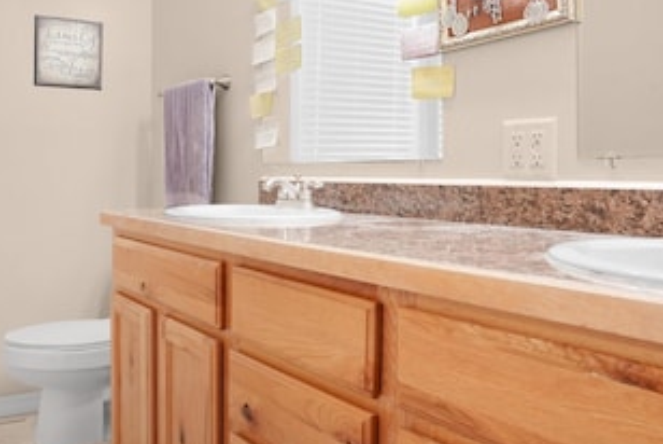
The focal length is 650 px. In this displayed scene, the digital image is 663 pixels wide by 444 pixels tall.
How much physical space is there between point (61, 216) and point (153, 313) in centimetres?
132

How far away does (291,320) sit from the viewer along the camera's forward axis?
1.08 m

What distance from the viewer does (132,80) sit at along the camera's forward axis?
9.01 ft

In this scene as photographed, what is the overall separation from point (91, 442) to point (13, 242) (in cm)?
86

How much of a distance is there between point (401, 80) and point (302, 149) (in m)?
0.46

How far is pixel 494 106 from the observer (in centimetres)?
150

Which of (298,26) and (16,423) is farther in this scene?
(16,423)

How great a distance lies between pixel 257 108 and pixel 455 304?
4.76 ft

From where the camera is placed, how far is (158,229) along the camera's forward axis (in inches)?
57.5

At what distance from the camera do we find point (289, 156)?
6.84 feet

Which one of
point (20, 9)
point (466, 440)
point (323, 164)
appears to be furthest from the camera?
point (20, 9)

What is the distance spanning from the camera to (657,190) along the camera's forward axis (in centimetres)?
121

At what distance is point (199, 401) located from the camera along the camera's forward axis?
1.34 metres

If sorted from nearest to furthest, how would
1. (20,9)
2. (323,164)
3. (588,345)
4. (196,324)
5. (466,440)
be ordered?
(588,345) < (466,440) < (196,324) < (323,164) < (20,9)

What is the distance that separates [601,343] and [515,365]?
0.10 metres

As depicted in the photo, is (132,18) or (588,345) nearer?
(588,345)

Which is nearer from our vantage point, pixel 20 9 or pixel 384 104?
pixel 384 104

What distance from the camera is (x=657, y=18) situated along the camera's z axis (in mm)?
1216

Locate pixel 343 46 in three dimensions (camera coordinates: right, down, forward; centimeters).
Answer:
(3, -50, 186)

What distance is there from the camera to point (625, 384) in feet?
2.24

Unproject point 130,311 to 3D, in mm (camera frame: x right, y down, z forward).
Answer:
(-528, 234, 1647)

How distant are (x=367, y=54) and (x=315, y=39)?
22 centimetres

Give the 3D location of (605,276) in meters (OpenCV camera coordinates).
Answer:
(0.27, 0.05, 0.74)
